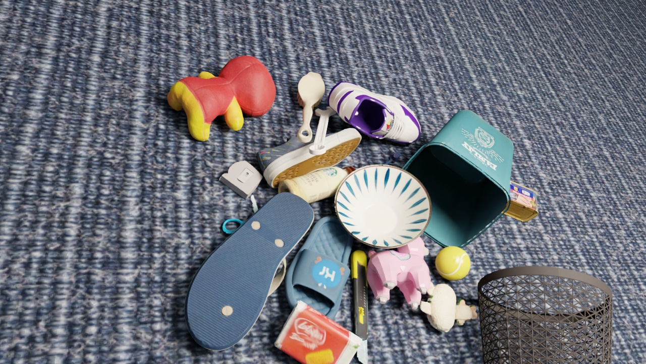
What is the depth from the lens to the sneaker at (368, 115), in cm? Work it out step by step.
Opposite edges: (327, 99), (420, 129)
Physical size parallel to the image plane ≈ 20.7 cm
Size in the image = √((420 − 327)² + (129 − 99)²) = 98 px
Focal length ≈ 460 px
Depth = focal length × physical size / size in the image = 460 × 20.7 / 98 = 97.2 cm
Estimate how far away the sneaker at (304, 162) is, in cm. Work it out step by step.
Opposite edges: (262, 169), (359, 133)
Physical size parallel to the image plane ≈ 20.5 cm
Size in the image = √((359 − 262)² + (169 − 133)²) = 103 px
Depth = focal length × physical size / size in the image = 460 × 20.5 / 103 = 91.6 cm
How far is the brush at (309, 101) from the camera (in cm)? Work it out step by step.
Opposite edges: (310, 72), (309, 142)
Physical size parallel to the image plane ≈ 14.1 cm
Size in the image = √((310 − 309)² + (142 − 72)²) = 70 px
Depth = focal length × physical size / size in the image = 460 × 14.1 / 70 = 92.7 cm
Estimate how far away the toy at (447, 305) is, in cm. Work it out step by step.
Opposite edges: (430, 284), (474, 318)
Physical size parallel to the image plane ≈ 10.2 cm
Size in the image = √((474 − 430)² + (318 − 284)²) = 56 px
Depth = focal length × physical size / size in the image = 460 × 10.2 / 56 = 83.8 cm
